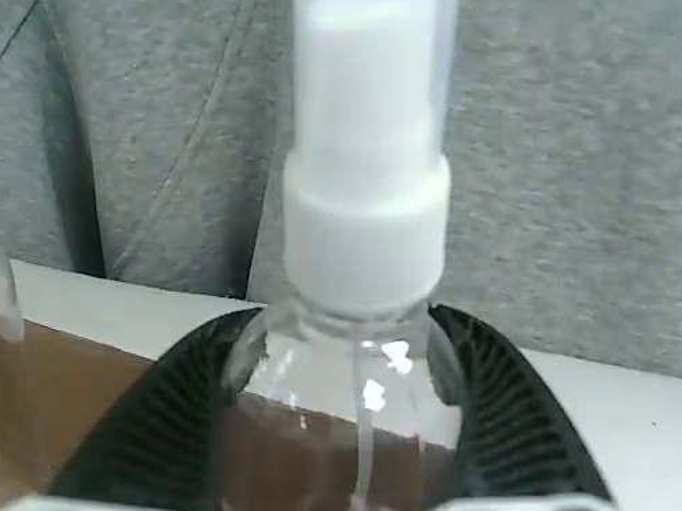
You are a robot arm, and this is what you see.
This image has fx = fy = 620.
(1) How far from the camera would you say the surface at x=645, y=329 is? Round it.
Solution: 0.24 meters
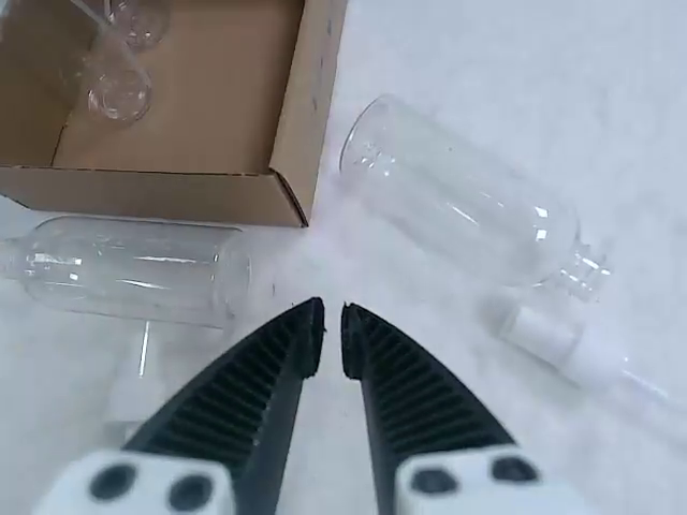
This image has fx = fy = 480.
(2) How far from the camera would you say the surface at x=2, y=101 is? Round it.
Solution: 0.22 meters
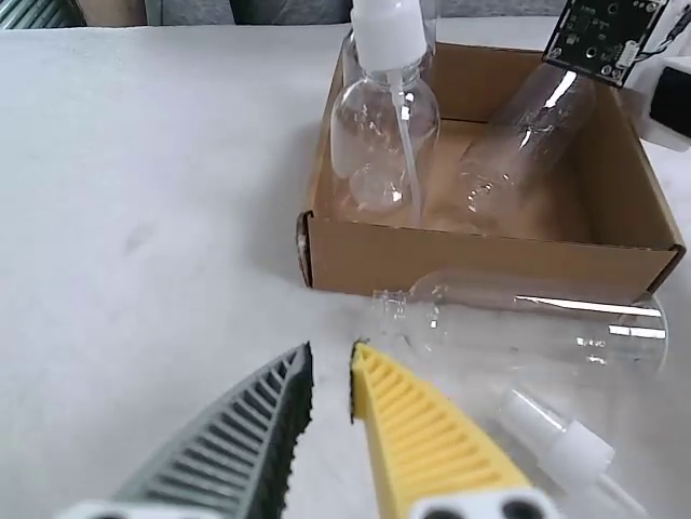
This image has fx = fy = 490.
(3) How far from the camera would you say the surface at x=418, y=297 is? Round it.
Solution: 0.26 meters
